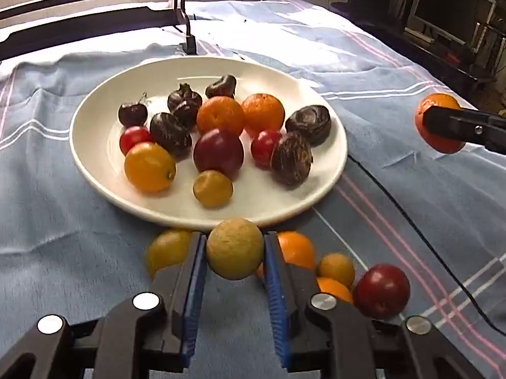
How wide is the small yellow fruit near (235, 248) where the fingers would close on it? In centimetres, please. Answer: 2.1
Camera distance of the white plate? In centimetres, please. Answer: 24.9
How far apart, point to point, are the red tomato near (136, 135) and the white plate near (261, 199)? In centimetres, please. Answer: 11.6
